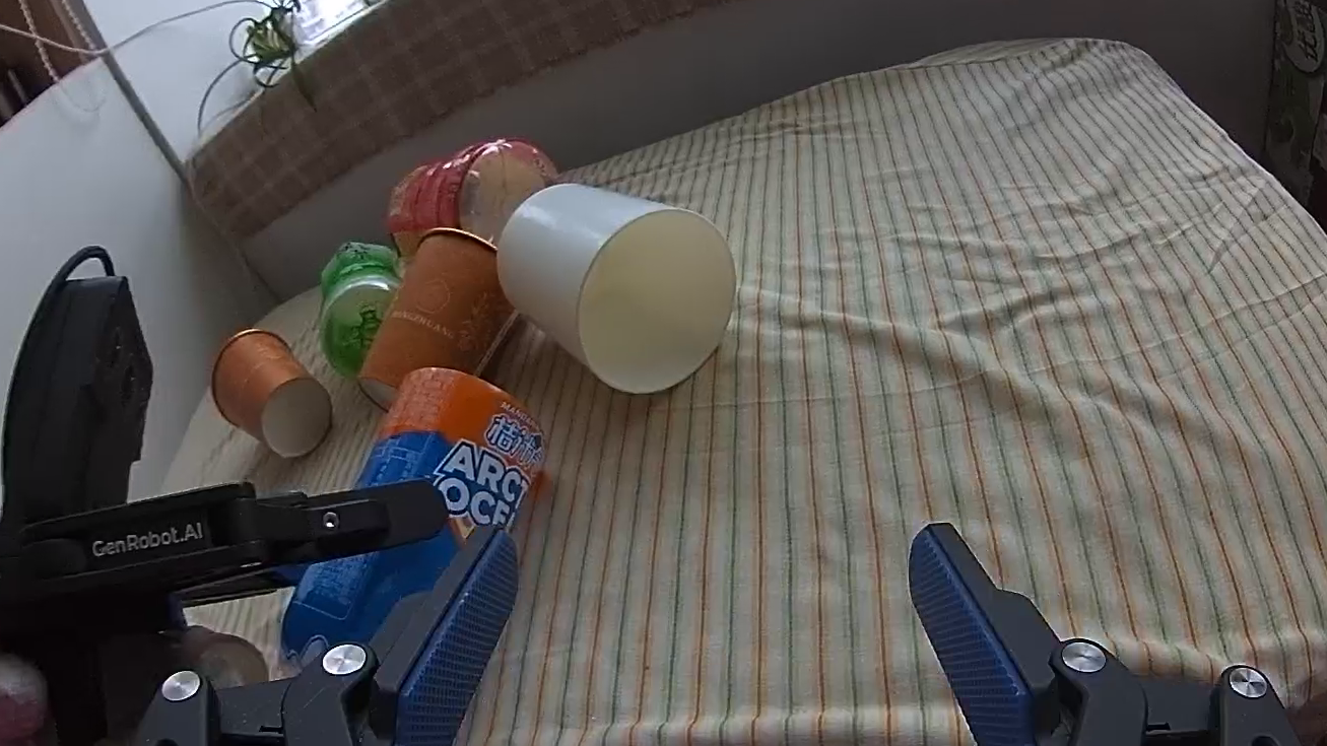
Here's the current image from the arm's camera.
(1) If the arm picks up objects in order from the left of the image to the right, which does it grab first, the white paper cup at pixel <633, 283> or the orange cup at pixel <266, 393>?
Solution: the orange cup
(2) Which direction, right or left in the image, do you nudge the white paper cup at pixel <633, 283> to move it farther from the orange cup at pixel <266, 393>?
Solution: right
